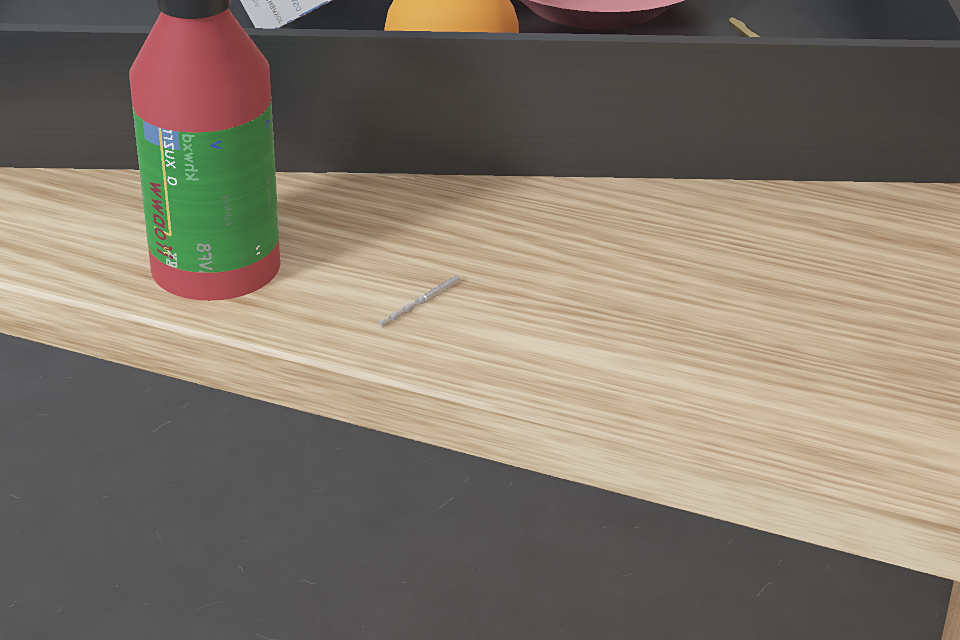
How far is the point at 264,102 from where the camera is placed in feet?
2.331

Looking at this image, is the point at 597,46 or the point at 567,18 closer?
the point at 597,46

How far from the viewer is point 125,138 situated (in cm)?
82.9

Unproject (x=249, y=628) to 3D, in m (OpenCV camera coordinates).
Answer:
(-0.204, 0.273, 1.477)

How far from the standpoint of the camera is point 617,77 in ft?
2.658

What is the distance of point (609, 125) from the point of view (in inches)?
32.49

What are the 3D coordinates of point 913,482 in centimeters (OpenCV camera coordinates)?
(16.9, 6.3, 65.1)

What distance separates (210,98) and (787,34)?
0.418 meters

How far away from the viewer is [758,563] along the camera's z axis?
156.0cm

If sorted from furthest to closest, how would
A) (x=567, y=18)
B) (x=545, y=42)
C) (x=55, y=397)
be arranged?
(x=55, y=397), (x=567, y=18), (x=545, y=42)

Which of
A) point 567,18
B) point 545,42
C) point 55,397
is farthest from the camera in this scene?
point 55,397

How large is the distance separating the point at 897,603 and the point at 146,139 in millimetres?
1022

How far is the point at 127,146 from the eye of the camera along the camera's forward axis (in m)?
0.831

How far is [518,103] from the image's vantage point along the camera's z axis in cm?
81.8

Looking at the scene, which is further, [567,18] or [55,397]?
[55,397]

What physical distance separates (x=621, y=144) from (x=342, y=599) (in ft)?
2.570

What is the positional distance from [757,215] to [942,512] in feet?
0.725

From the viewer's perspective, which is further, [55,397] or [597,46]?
[55,397]

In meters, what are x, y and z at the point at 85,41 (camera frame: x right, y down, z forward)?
(-0.189, -0.133, 0.799)

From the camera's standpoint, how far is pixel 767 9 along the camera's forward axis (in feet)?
3.305

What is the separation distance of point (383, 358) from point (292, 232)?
4.38 inches

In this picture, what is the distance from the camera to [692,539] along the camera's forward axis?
1585mm

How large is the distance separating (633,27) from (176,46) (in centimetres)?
37.1
